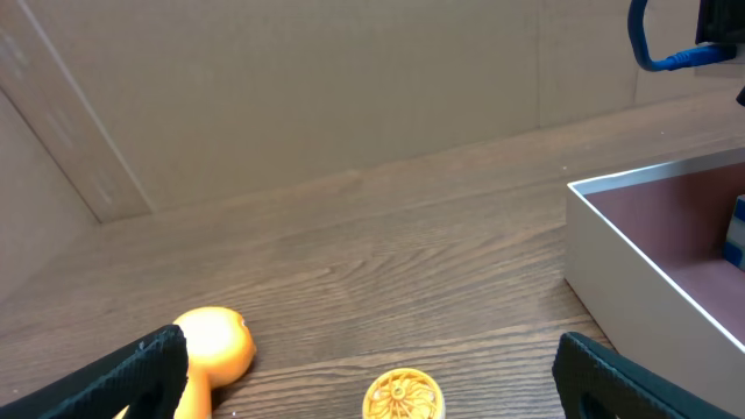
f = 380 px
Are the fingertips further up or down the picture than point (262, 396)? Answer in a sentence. In the picture, the fingertips appear further up.
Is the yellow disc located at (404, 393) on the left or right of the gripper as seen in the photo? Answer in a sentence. Aligning the TCP with the yellow disc located at (404, 393) requires a shift to the right.
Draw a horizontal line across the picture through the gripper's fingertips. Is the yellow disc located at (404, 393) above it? No.
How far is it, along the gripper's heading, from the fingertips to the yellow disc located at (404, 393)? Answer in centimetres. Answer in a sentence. Along the gripper's pointing direction, the yellow disc located at (404, 393) lies ahead of the fingertips by 9.1 centimetres.
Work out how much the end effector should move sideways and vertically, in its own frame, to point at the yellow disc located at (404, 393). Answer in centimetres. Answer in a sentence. Aligning the claw with the yellow disc located at (404, 393) in the gripper's own frame takes 1.9 centimetres right and 13.5 centimetres down.
